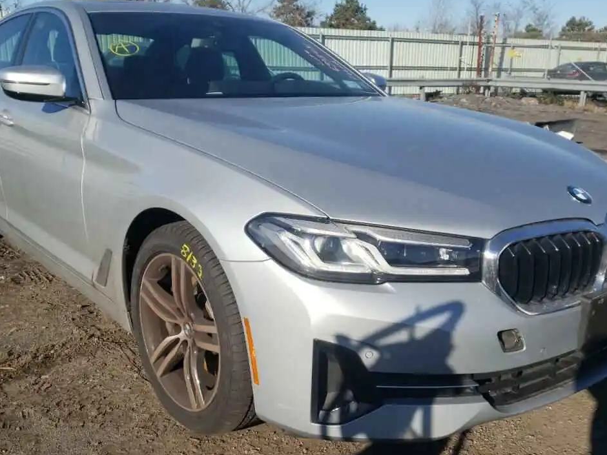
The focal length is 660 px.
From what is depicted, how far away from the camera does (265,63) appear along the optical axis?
3.74 metres

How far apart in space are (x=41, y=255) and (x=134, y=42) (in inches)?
48.0

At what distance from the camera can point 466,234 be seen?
202 centimetres

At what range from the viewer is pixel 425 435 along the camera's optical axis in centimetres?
201

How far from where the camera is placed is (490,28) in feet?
113

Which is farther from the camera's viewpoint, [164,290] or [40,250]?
[40,250]

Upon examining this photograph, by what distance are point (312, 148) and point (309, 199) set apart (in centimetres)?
39

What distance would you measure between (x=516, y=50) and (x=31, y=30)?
2539 cm

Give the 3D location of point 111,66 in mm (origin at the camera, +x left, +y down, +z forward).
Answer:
(894, -747, 3088)

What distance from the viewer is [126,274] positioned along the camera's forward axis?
272 centimetres

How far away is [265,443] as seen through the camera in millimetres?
2514

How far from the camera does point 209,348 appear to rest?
2302 mm

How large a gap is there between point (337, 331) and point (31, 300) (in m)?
2.63

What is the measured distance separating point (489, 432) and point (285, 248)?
1.25 m

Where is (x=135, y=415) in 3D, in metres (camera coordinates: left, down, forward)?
(0.69, 0.77, 2.67)

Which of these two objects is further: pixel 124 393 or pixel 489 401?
pixel 124 393

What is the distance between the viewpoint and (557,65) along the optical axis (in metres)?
27.0

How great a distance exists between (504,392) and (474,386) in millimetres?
138

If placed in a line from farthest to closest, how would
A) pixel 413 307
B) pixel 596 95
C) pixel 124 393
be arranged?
pixel 596 95, pixel 124 393, pixel 413 307

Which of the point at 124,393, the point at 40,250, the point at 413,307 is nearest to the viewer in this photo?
the point at 413,307

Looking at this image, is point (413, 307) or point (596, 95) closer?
point (413, 307)

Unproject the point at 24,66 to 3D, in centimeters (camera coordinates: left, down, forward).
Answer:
(127, -73, 301)

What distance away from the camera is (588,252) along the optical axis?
2.26 metres
